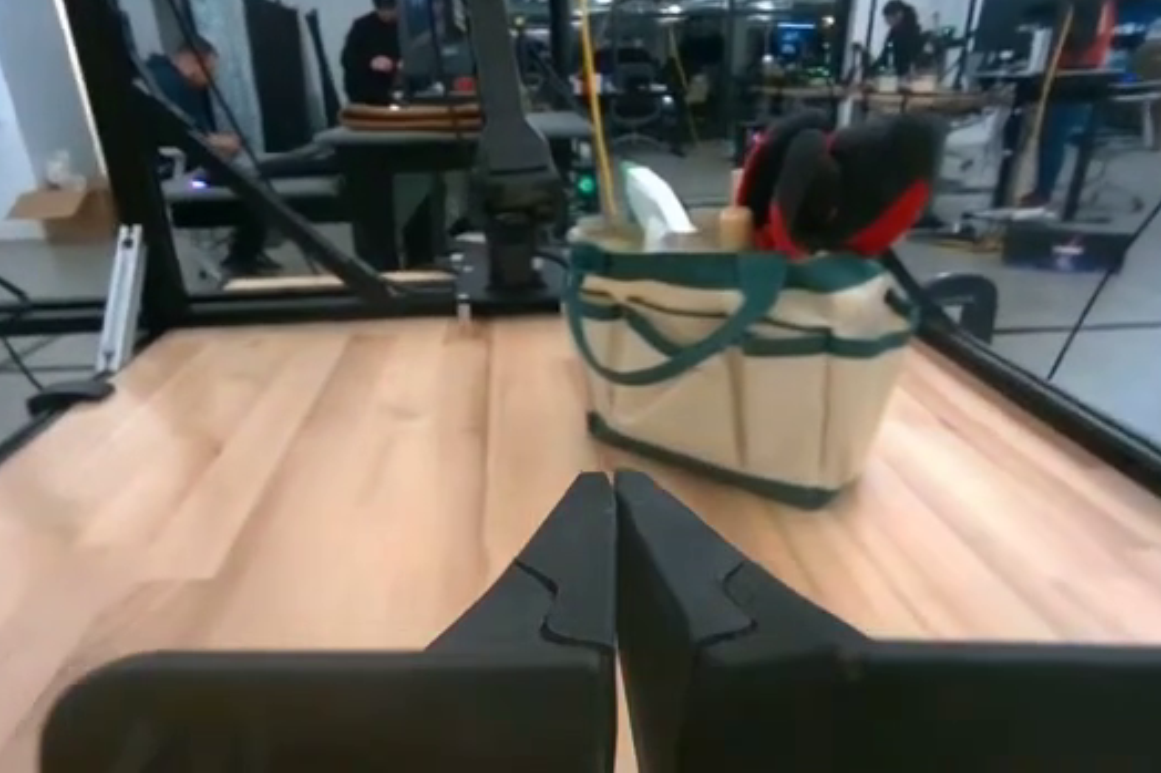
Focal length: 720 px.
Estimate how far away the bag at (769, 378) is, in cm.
41.3
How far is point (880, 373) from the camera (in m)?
0.37
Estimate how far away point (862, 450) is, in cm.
39.9
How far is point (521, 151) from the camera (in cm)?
69.8
